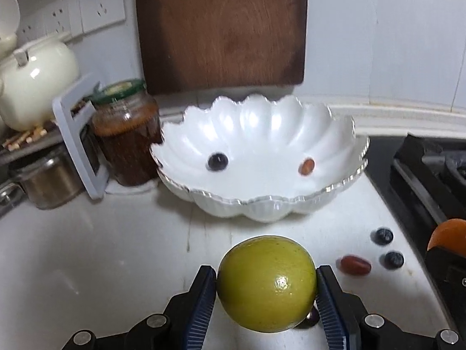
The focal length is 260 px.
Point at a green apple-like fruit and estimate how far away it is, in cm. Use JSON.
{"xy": [266, 284], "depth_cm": 9.6}
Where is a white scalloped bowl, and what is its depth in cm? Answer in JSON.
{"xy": [266, 138], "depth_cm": 43.2}
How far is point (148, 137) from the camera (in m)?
0.323
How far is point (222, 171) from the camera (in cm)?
36.7
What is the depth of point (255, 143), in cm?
42.4
